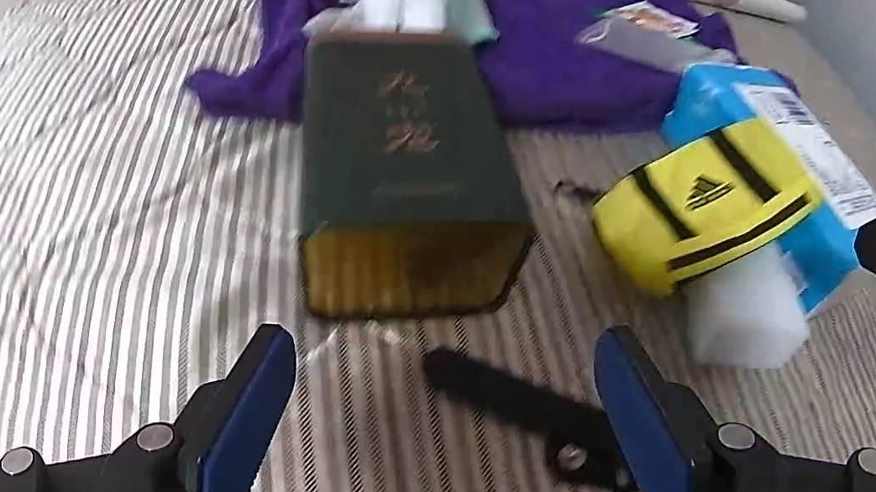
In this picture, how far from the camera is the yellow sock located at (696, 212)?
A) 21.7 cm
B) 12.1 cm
A
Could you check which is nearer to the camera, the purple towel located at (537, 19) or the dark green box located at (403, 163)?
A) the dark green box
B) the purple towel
A
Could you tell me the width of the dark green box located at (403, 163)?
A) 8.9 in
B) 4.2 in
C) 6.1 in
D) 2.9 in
D
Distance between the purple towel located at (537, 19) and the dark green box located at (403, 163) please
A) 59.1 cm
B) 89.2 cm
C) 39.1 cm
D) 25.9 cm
D
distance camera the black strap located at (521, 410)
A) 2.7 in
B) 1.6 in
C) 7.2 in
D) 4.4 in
C
